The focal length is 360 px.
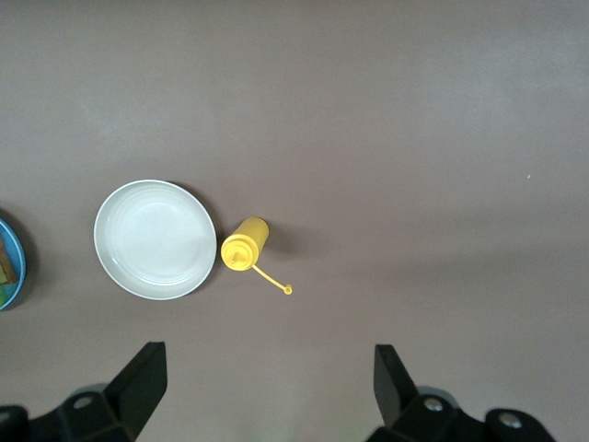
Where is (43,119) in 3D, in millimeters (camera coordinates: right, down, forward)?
(-402, -164, 560)

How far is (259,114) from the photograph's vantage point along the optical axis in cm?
54.9

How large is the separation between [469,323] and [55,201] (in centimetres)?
72.6

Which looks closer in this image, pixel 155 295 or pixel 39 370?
pixel 155 295

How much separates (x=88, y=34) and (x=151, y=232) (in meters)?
0.314

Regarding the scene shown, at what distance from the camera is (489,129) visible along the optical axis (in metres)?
0.542

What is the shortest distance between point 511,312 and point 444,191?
0.243 metres

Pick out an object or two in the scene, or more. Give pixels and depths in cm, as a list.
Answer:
- yellow squeeze bottle (245, 245): 43.0 cm
- beige plate (154, 239): 58.8 cm

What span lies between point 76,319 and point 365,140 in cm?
58.4

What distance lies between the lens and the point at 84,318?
625 mm

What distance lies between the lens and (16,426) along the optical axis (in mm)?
96

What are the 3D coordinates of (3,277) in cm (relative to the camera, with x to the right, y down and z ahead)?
(-49.1, 9.2, 59.0)

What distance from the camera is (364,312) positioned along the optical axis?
60.6cm

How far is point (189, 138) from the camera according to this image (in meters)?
0.559

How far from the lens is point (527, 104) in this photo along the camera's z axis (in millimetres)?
534

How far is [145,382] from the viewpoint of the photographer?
0.130m

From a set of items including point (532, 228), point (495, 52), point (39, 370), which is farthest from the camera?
point (39, 370)

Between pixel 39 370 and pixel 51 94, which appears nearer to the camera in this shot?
pixel 51 94
